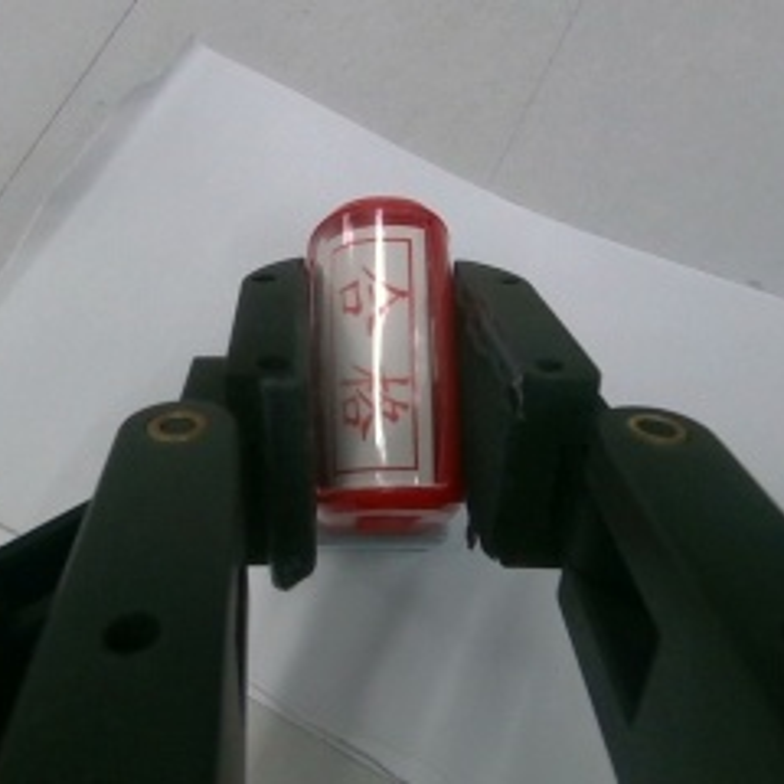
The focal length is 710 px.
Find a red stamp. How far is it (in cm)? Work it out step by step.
Location: (383, 370)
Opposite edges: (374, 197), (392, 529)
Apparent size = √((392 − 374)² + (529 − 197)²) = 332 px
Actual size ≈ 5.1 cm
Distance = focal length × actual size / apparent size = 710 × 5.1 / 332 = 10.9 cm
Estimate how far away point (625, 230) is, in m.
0.144
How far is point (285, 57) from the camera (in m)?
0.157
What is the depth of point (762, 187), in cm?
14.7
